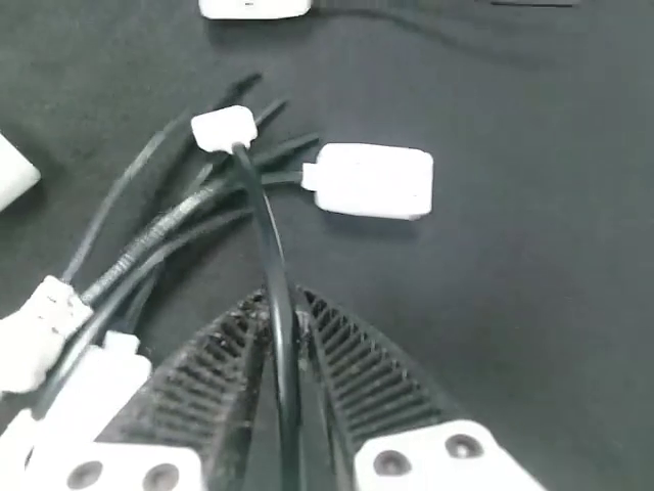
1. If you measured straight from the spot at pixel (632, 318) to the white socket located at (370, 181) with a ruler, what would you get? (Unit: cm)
16.9 cm
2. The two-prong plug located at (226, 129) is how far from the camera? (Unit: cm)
18.9 cm
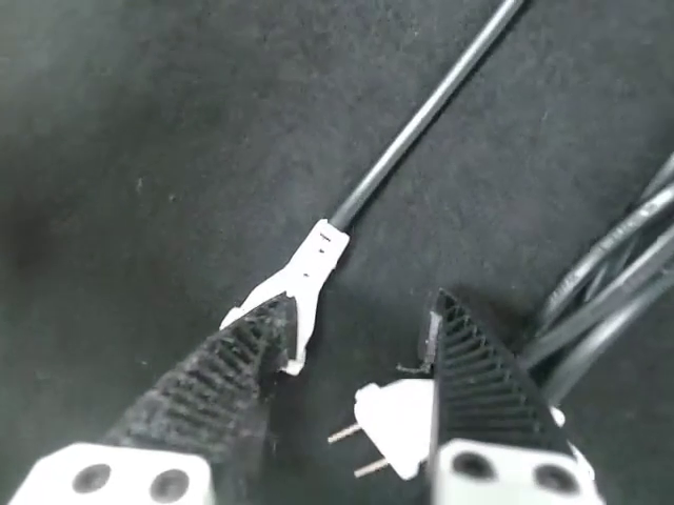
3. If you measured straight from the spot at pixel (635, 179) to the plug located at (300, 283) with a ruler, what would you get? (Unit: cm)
8.9 cm
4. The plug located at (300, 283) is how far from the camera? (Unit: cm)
12.7 cm
